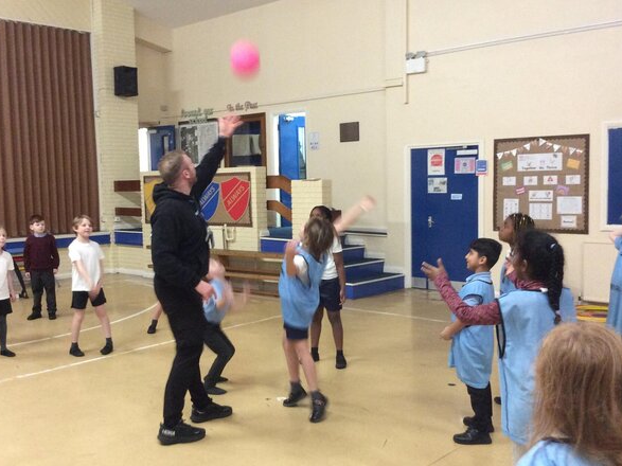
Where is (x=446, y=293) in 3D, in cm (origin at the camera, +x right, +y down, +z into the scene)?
(63, 28, 302)

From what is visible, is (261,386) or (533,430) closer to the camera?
(533,430)

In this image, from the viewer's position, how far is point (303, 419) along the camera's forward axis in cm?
438

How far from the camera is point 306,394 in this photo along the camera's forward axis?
4.82 meters

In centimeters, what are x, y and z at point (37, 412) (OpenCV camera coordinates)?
(-198, 130, 459)

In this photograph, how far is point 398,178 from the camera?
32.6ft

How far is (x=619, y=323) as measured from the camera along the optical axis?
4606 mm

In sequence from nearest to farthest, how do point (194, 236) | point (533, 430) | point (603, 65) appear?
point (533, 430)
point (194, 236)
point (603, 65)

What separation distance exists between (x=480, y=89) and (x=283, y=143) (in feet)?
13.4

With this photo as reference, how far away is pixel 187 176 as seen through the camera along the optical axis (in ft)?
12.9

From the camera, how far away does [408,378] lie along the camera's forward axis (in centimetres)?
534

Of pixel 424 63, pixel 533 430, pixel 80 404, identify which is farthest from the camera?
pixel 424 63

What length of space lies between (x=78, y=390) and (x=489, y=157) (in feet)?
20.3

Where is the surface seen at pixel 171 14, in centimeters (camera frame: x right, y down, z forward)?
(-275, -430, 1258)

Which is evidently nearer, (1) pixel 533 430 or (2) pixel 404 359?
(1) pixel 533 430

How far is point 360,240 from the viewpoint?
10535 mm

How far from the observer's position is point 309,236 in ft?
14.0

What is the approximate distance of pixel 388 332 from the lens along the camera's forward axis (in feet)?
23.0

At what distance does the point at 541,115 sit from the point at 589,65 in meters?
0.80

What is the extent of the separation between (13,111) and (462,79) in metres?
7.50

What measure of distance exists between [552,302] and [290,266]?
176 centimetres

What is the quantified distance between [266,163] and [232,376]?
23.3 feet
